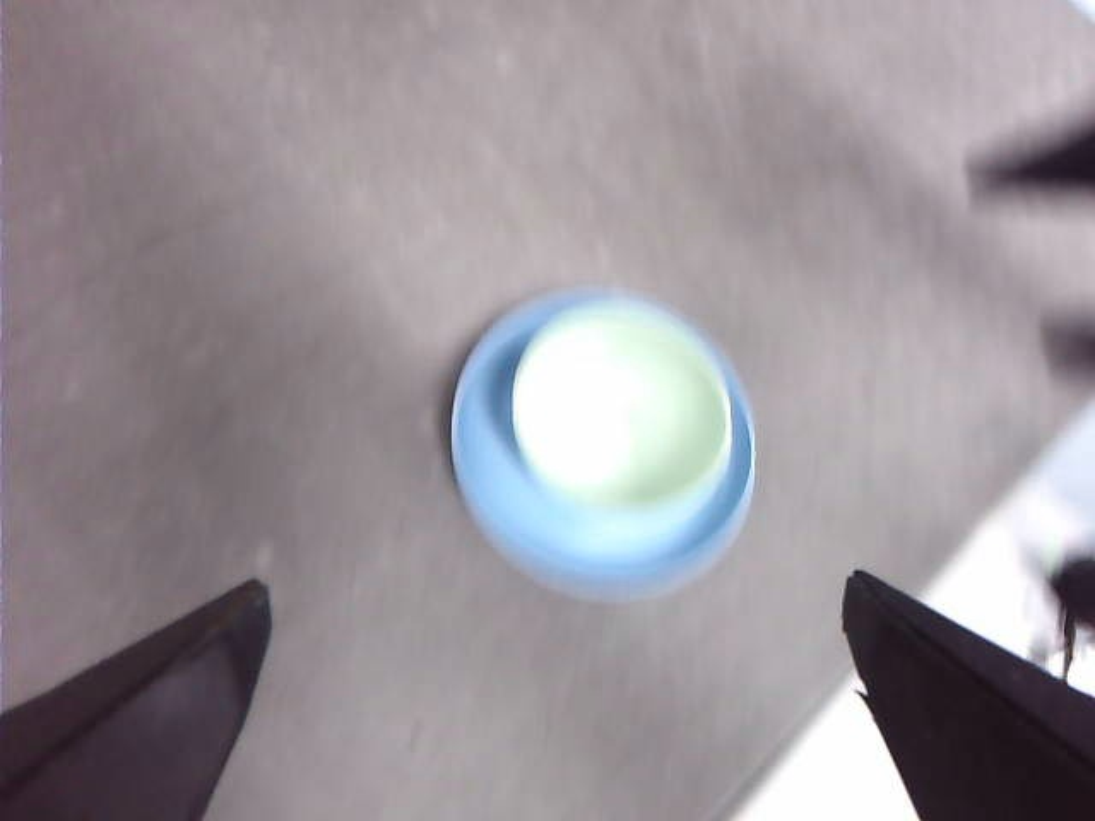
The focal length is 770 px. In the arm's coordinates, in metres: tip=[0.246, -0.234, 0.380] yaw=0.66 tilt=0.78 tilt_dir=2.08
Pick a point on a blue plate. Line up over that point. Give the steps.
Blue plate: pixel (568, 546)
Spot straight below the gripper: (473, 709)
Offset right in the image ≈ 0.055 m
Offset up in the image ≈ 0.094 m
Image right, in the arm's axes = (cos(yaw), sin(yaw)) = (cos(0.66), sin(0.66)) = (0.790, 0.613)
Image up, in the arm's axes = (-sin(yaw), cos(yaw)) = (-0.613, 0.790)
Move = offset right * image right + offset up * image up = 0.055 * (0.790, 0.613) + 0.094 * (-0.613, 0.790) = (-0.014, 0.108) m
Target = tip + move = (0.246, -0.234) + (-0.014, 0.108) = (0.232, -0.126) m
Length of the move = sqrt((-0.014)^2 + 0.108^2) = 0.109 m
Lined up before moving (within 0.02 m)? 0.109 >= 0.02, so no
